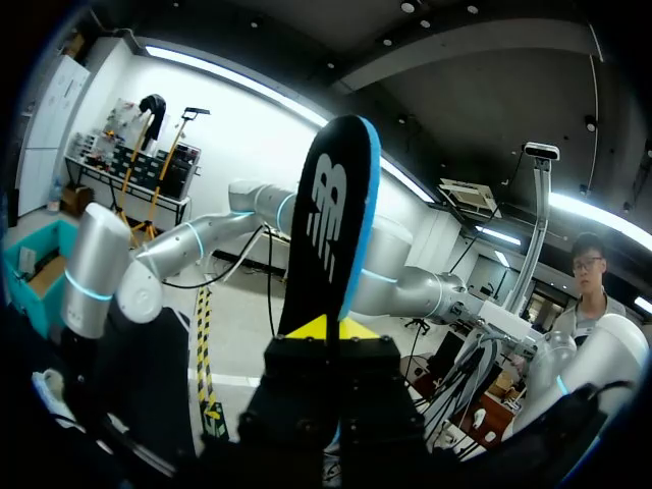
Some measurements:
The surface at x=434, y=106 is farther from the camera than the surface at x=469, y=108 by 43 cm.
The surface at x=226, y=341 is farther from the camera than the surface at x=467, y=386 by 114 cm.
The surface at x=486, y=241 is farther from the camera than the surface at x=266, y=103 by 251 cm.
